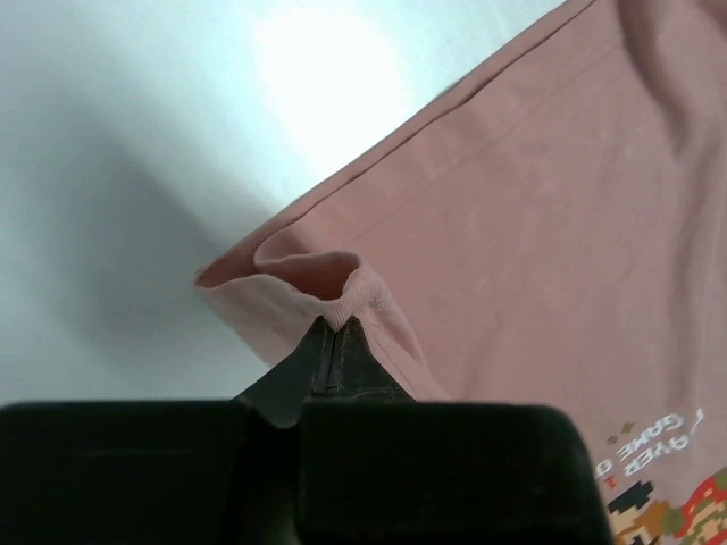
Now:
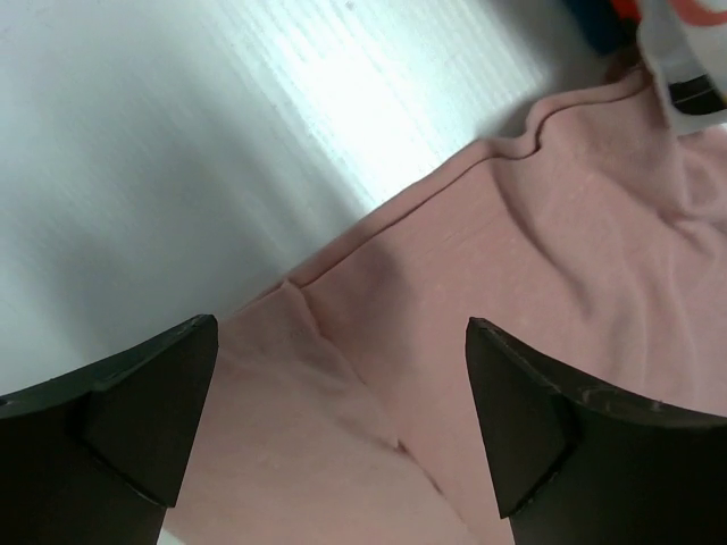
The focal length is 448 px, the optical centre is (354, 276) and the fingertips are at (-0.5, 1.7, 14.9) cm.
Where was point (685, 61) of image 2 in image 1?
out of view
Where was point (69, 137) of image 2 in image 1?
out of view
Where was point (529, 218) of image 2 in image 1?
[649, 37]
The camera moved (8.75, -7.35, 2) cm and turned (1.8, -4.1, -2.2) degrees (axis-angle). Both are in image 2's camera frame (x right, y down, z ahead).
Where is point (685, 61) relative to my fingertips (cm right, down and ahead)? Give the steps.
In image 1: out of view, so can't triangulate
Depth by eye ≈ 14.0 cm
Right of the camera ≈ 10.5 cm
Down from the camera ≈ -6.8 cm
Offset = (right, down, depth) - fingertips = (10.5, -6.8, 14.0) - (-0.5, 1.7, 14.9) = (11.0, -8.5, -0.9) cm
Between the fingers? no
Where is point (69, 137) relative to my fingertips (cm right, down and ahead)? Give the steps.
In image 1: out of view, so can't triangulate
Depth by eye ≈ 16.0 cm
Right of the camera = (x - centre x) × depth / focal length = (69 - 354) × 16.0 / 448 = -10.2 cm
Down from the camera = (y - centre y) × depth / focal length = (137 - 276) × 16.0 / 448 = -5.0 cm
Offset = (right, down, depth) - fingertips = (-10.2, -5.0, 16.0) - (-0.5, 1.7, 14.9) = (-9.7, -6.7, 1.1) cm
Between the fingers? no
